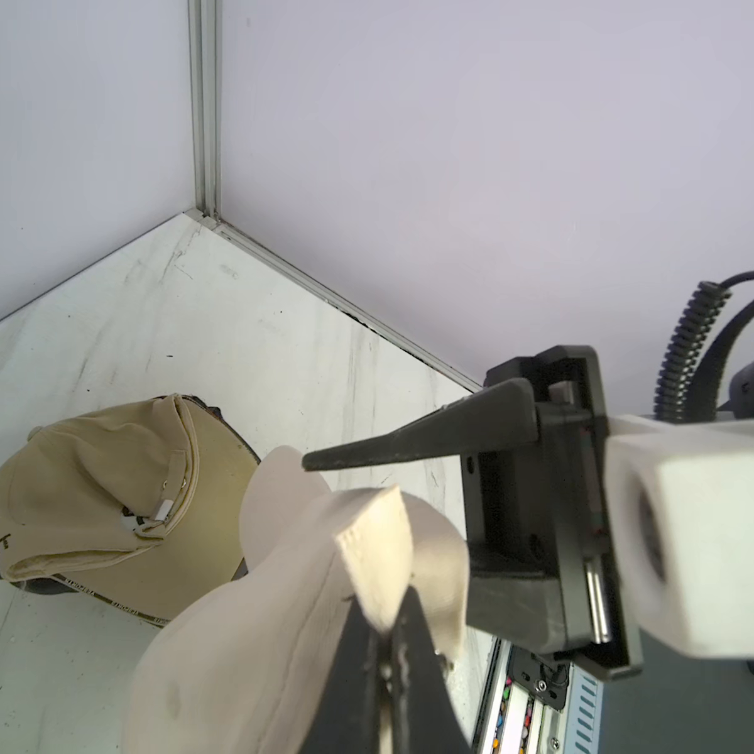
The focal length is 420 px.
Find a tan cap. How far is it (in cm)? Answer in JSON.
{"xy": [112, 509], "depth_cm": 41.4}
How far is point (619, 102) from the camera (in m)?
0.463
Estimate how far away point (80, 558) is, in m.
0.335
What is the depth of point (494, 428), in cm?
14.1
